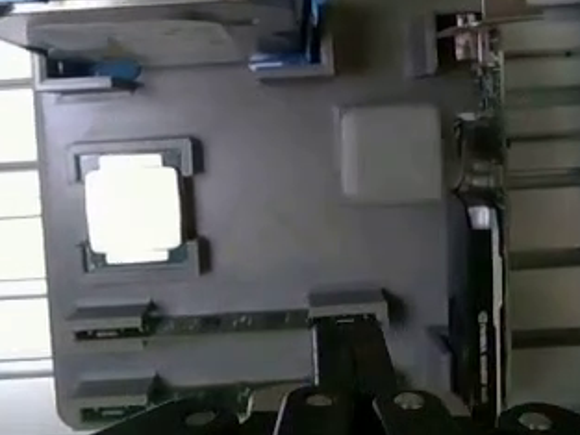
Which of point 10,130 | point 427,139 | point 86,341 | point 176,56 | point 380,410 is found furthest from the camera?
point 10,130

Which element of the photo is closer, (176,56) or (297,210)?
(176,56)

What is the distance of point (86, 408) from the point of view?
339 mm

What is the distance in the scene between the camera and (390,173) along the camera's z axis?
20.6cm

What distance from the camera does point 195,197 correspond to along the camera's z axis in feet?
1.137

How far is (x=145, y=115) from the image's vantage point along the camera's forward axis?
1.119ft

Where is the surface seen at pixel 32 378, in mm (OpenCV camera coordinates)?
(-127, 79, 368)

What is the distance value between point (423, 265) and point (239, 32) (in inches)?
6.13

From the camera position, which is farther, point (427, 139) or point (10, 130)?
point (10, 130)

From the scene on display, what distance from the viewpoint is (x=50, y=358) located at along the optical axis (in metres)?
0.366

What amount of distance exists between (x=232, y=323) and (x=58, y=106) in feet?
0.431

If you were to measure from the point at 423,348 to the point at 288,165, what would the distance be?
108mm

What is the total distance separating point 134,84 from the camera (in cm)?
33.5

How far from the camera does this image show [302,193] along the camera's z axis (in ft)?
1.135

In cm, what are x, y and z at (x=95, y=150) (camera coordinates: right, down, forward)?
(-8.9, -3.1, 33.2)

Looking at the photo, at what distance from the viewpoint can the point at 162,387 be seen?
35.9cm

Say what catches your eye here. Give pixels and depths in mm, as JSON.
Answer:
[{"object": "upright expansion card", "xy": [479, 252], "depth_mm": 276}, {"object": "grey parts holder", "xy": [256, 158], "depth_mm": 344}, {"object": "ram", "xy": [226, 323], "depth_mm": 351}, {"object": "processor chip", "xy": [139, 206], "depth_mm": 333}]

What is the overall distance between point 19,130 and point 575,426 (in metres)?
0.309
